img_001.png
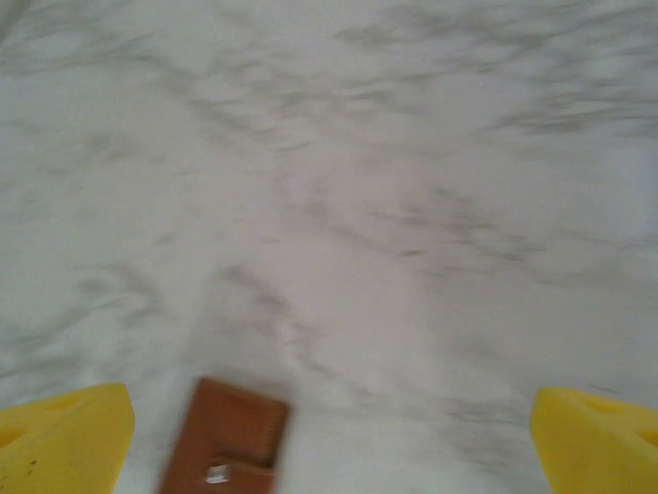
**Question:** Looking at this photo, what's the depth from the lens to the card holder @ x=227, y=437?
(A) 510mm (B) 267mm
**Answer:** B

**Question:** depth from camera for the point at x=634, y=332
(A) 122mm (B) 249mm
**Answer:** B

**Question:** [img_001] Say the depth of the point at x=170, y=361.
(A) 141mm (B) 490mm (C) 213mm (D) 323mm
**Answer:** D

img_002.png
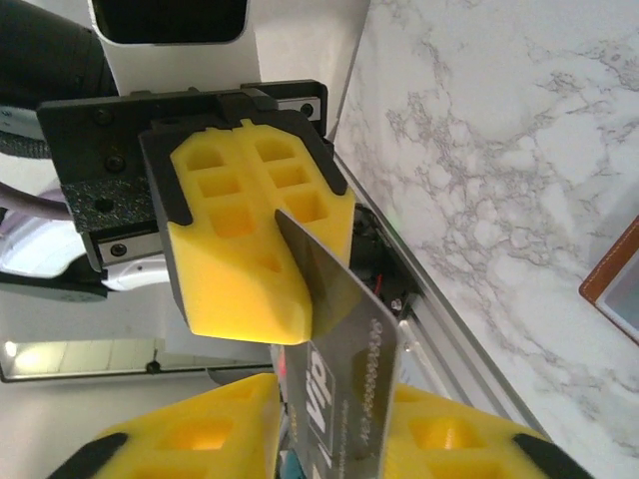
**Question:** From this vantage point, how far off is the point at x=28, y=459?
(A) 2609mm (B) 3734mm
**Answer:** A

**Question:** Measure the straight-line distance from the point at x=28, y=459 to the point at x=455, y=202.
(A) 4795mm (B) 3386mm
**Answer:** B

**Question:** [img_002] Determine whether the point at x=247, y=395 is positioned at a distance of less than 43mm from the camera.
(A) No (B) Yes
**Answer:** A

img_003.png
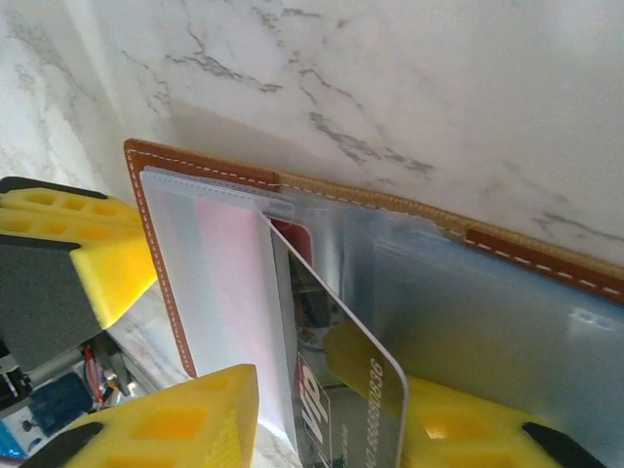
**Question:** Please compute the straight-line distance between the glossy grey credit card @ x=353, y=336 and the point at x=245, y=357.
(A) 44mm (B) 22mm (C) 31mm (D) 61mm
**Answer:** D

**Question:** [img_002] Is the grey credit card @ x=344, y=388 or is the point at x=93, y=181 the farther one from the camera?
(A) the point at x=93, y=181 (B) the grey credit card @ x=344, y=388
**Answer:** A

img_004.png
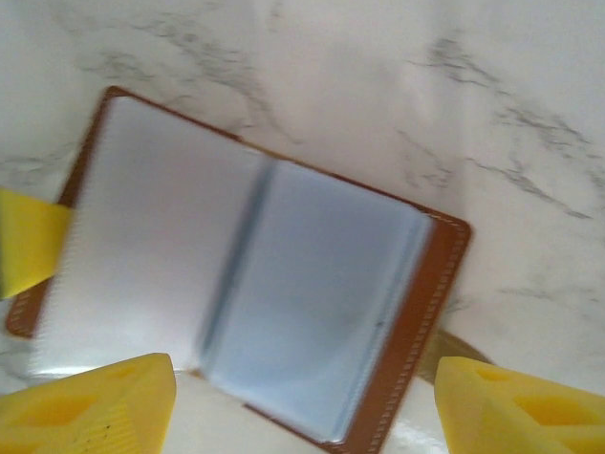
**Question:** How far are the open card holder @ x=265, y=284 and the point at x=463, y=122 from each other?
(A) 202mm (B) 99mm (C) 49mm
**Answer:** B

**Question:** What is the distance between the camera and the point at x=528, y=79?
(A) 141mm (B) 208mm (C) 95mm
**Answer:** A

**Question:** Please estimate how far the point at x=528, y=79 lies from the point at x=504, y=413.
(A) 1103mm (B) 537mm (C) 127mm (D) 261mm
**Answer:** C

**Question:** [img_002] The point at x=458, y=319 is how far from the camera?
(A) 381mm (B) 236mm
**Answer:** A

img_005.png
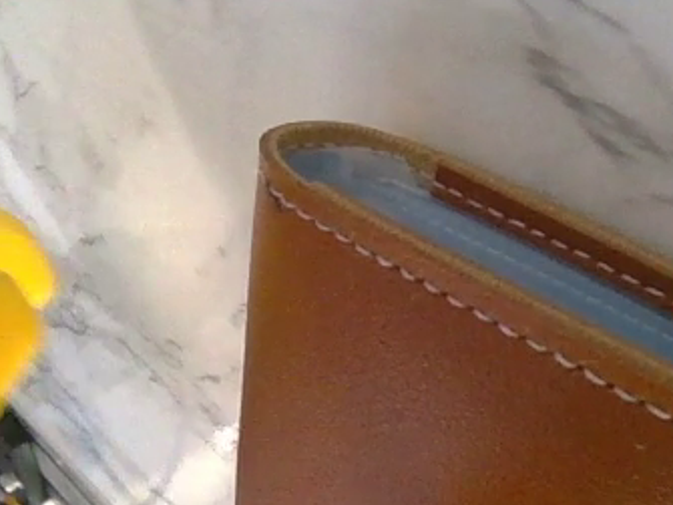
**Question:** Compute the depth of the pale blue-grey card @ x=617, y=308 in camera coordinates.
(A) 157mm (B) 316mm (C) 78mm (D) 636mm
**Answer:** C

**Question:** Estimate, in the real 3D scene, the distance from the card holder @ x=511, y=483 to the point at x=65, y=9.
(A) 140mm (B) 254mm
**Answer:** A

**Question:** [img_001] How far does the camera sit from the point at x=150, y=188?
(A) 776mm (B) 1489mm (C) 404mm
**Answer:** C

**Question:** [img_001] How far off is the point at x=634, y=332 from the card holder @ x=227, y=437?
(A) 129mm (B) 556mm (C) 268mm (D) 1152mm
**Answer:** C

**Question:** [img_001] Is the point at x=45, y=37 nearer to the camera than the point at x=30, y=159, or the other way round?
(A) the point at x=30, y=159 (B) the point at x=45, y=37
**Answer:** A

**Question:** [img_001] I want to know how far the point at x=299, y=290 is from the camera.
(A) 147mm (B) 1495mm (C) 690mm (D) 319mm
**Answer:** D

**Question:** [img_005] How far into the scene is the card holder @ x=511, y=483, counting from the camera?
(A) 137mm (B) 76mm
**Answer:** B

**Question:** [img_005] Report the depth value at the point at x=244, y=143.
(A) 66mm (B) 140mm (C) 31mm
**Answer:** B

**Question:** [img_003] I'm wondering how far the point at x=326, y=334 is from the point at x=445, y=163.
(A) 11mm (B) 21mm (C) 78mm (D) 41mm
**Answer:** D

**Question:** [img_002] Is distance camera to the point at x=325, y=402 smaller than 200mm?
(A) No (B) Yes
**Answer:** B

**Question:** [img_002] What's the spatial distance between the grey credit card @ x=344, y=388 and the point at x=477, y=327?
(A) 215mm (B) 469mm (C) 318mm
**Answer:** C

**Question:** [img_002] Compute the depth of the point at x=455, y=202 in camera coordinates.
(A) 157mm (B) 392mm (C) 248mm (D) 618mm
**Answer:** B

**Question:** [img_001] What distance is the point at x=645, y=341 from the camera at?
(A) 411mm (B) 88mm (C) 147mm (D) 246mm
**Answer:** D

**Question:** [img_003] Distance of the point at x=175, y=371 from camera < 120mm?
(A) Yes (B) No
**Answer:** B

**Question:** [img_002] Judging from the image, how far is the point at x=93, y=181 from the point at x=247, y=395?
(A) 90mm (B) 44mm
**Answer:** A

